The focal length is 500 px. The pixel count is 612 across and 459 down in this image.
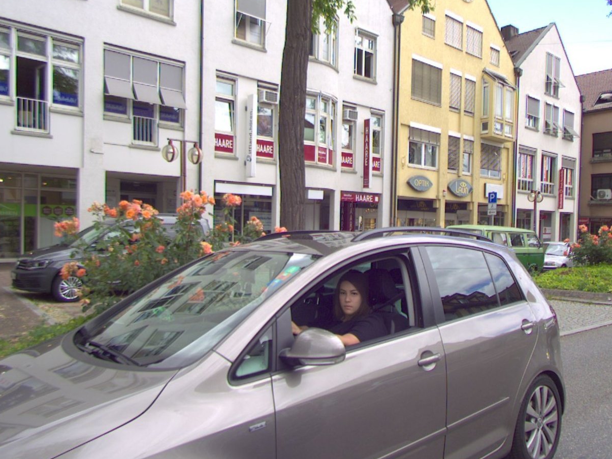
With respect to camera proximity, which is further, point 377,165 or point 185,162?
point 377,165

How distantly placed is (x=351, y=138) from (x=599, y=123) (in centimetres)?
2795

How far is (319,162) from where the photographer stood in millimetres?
21074

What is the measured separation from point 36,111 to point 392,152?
15.1m

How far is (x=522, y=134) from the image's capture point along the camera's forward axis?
30.6m

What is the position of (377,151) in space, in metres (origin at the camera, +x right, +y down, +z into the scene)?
(3.47, -3.63, 24.16)

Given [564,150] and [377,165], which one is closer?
[377,165]

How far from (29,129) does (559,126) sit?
1312 inches

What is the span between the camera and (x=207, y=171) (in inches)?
724

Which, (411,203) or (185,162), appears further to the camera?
(411,203)

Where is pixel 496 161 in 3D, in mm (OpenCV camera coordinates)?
(11742, -4026, 30457)

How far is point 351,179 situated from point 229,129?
20.8 feet

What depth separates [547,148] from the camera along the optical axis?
34481 mm

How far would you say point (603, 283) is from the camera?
12.6 metres

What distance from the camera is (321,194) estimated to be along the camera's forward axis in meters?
26.2

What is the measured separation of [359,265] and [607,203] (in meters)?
44.1

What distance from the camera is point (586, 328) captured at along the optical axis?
8.43 metres

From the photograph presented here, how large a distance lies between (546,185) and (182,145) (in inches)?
1067

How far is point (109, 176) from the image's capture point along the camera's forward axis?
61.9 ft

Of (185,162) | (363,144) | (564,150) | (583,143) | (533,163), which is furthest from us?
(583,143)

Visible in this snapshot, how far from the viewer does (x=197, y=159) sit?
59.5 ft

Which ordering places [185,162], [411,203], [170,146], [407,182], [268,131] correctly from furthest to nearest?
[411,203], [407,182], [268,131], [185,162], [170,146]

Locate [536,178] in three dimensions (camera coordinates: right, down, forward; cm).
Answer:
(1577, -333, 3372)
